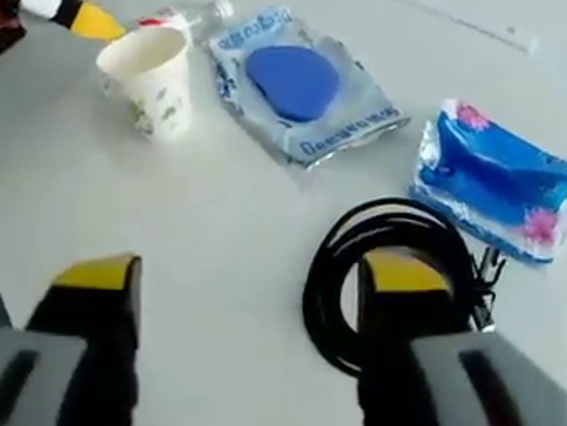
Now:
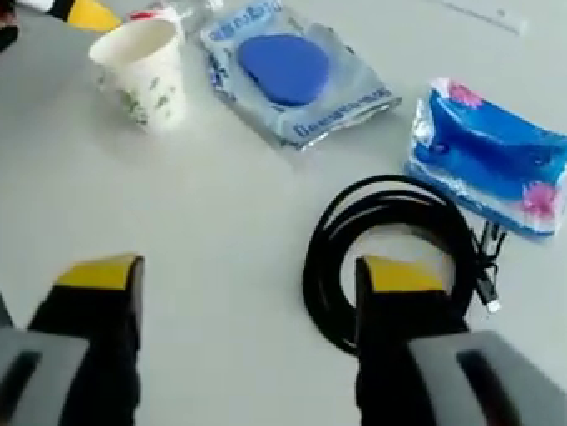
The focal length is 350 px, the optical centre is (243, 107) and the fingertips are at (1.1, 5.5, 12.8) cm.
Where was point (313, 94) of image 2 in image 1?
[320, 110]
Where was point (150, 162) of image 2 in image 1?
[155, 171]
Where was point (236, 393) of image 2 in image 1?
[234, 406]
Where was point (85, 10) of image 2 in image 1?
[90, 19]
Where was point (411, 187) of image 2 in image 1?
[414, 210]
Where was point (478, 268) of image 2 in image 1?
[476, 295]
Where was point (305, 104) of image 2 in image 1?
[312, 119]
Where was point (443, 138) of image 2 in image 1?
[448, 161]
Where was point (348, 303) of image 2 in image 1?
[347, 323]
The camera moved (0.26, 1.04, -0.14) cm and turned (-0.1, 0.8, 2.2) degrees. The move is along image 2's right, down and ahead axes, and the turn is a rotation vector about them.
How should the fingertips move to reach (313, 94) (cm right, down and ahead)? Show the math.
In image 1: (320, 110)
Lens distortion: too large to triangulate
Estimated depth ≈ 29.1 cm
Right of the camera = (x - centre x) × depth / focal length = (313 - 243) × 29.1 / 350 = 5.8 cm
Down from the camera = (y - centre y) × depth / focal length = (94 - 107) × 29.1 / 350 = -1.1 cm
Offset = (right, down, depth) - fingertips = (5.8, -1.1, 29.1) - (1.1, 5.5, 12.8) = (4.7, -6.6, 16.3) cm
Between the fingers? no
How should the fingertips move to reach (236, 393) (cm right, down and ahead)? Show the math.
In image 1: (234, 406)
Lens distortion: too large to triangulate
Estimated depth ≈ 14.0 cm
Right of the camera ≈ -0.4 cm
Down from the camera ≈ 15.2 cm
Offset = (right, down, depth) - fingertips = (-0.4, 15.2, 14.0) - (1.1, 5.5, 12.8) = (-1.5, 9.7, 1.2) cm
Between the fingers? no
